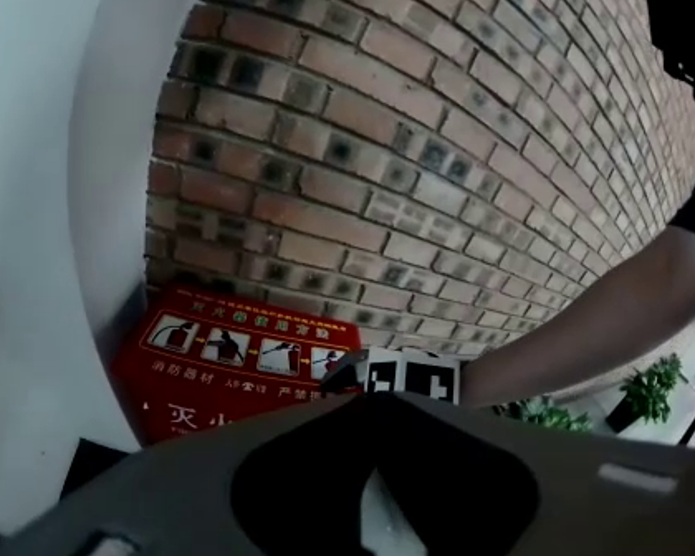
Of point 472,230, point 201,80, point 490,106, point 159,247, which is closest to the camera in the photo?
point 201,80

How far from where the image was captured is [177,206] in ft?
1.204

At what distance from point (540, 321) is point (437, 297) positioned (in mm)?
494

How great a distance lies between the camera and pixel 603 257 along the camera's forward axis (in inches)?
24.25

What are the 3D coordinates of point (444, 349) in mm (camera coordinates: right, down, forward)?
(280, 214, 682)

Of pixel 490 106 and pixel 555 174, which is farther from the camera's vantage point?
pixel 555 174

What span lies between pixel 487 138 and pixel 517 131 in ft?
0.247

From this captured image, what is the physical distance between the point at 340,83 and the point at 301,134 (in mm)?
94

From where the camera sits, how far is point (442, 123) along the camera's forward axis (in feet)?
1.169

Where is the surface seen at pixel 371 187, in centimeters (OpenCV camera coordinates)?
(3.9, -15.2, 40.3)

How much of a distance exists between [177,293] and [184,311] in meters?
0.045

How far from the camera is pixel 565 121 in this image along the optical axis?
1.196 ft

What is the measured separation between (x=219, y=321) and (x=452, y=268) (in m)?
0.471

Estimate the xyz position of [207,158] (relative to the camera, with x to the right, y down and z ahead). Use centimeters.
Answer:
(-21.6, -18.0, 33.8)

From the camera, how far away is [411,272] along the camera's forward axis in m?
0.512

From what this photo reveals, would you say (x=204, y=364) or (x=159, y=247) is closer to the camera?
(x=204, y=364)

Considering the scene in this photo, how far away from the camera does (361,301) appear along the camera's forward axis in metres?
0.532

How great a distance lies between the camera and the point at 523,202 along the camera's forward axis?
460 millimetres

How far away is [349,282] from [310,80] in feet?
1.169

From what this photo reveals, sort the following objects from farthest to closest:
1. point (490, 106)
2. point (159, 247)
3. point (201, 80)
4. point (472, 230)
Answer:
point (472, 230)
point (159, 247)
point (490, 106)
point (201, 80)

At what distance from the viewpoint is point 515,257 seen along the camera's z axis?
21.18 inches

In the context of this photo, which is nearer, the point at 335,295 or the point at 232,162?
the point at 232,162

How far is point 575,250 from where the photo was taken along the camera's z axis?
57.0cm
